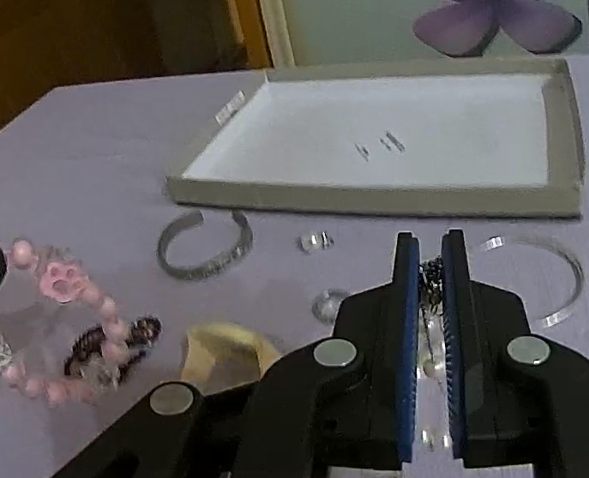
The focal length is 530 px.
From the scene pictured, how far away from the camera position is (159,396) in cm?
8.1

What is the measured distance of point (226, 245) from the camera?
357mm

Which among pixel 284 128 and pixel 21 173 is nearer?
pixel 284 128

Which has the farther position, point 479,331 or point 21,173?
point 21,173

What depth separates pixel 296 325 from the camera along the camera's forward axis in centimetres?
29.0

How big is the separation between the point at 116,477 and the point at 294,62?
93.5cm

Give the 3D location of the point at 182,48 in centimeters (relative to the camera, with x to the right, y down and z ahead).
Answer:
(-55.2, -84.6, 231.8)

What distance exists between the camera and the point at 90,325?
32.5 centimetres

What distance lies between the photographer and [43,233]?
1.392 feet

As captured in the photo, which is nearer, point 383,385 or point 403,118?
point 383,385

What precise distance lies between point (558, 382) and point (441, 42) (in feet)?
2.770

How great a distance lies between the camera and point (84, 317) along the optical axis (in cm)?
33.3

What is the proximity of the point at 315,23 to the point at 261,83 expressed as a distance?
0.428m

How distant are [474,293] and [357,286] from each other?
20.1 centimetres

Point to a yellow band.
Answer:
(222,352)

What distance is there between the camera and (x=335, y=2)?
829 mm

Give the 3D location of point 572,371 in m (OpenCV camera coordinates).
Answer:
(0.041, 0.022, 0.072)

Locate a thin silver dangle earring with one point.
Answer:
(432,275)

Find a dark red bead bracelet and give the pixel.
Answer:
(87, 344)

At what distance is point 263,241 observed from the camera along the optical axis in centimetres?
35.0

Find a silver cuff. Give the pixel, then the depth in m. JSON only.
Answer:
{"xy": [205, 249], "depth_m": 0.358}
